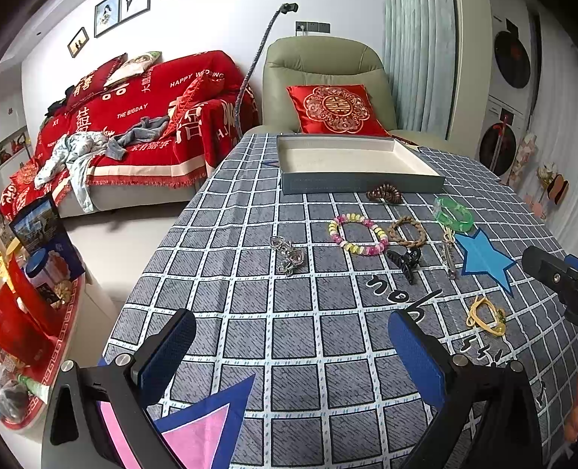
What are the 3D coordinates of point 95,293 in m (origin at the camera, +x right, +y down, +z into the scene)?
(-0.628, 0.182, 0.536)

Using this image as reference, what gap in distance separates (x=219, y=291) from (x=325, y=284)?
100 mm

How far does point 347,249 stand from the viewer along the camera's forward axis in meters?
0.24

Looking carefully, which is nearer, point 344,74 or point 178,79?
point 344,74

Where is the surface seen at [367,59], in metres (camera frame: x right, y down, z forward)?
(0.464, -1.064, 1.037)

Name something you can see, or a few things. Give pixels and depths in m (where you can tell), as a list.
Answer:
- grey checked cloth (289, 325): 0.179 m
- yellow hair tie (486, 318)
- silver clip (449, 256): 0.228 m
- brown coil tie (383, 194)
- green bangle (453, 214)
- red-covered sofa (135, 117): 1.273 m

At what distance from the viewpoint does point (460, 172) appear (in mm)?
457

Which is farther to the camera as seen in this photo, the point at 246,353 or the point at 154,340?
the point at 246,353

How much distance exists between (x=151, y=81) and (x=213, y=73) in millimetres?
494

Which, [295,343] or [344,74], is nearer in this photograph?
[295,343]

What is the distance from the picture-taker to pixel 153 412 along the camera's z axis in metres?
0.11

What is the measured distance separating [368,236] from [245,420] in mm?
228

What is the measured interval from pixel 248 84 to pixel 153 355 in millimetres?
1692

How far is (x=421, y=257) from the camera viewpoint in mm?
233

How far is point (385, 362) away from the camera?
14.7cm

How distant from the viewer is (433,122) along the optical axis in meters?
0.96

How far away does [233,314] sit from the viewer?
189 millimetres

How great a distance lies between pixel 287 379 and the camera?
0.14 metres
